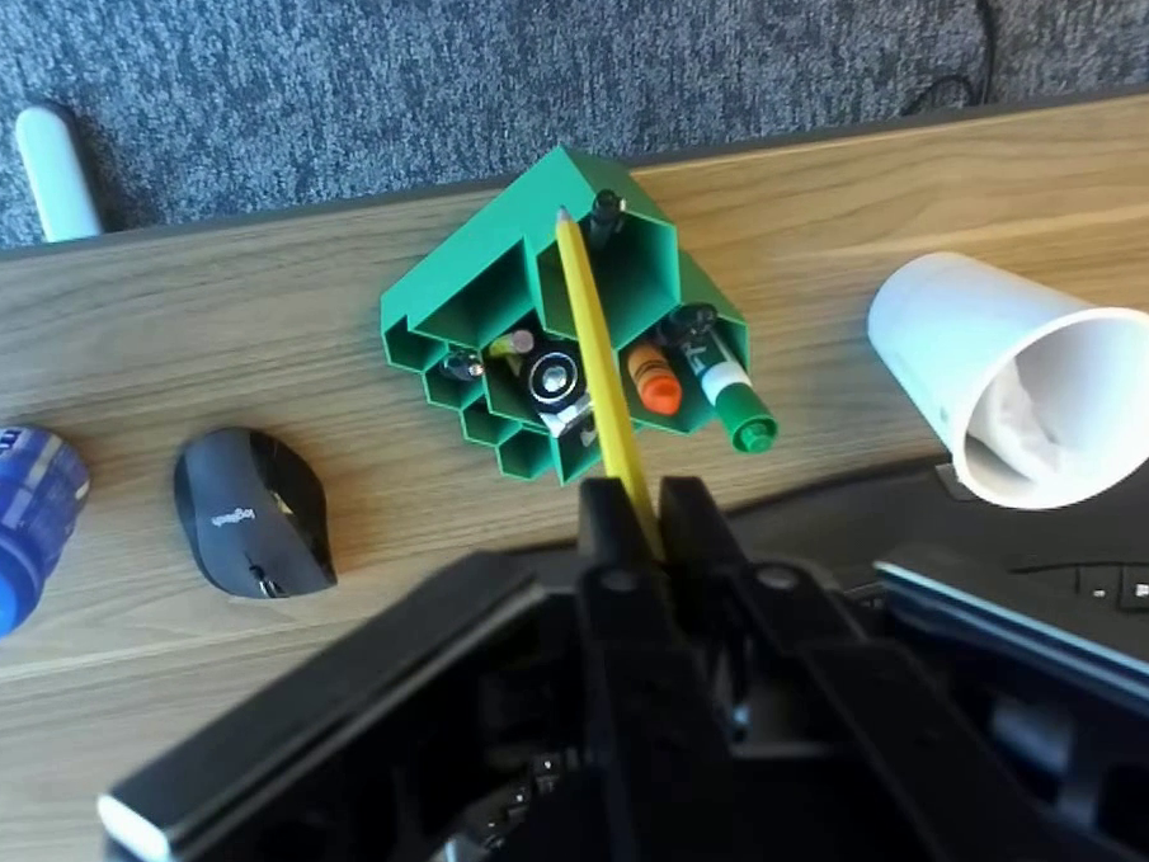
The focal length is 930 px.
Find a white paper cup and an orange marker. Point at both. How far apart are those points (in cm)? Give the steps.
White paper cup: pixel (960, 318), depth ~ 38.2 cm
Orange marker: pixel (644, 359), depth ~ 35.2 cm
Difference in the image plane ~ 13.6 cm
Depth difference = 38.2 - 35.2 = 3.0 cm
Straight-line distance = sqrt(difference in the image plane**2 + depth difference**2) = sqrt(13.6**2 + 3.0**2) = 13.9 cm
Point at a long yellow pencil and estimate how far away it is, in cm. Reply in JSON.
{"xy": [621, 457], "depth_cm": 17.1}
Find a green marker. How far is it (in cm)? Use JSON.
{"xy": [723, 378], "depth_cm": 36.1}
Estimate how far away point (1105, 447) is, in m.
0.381
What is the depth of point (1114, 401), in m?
0.378
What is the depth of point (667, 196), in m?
0.416
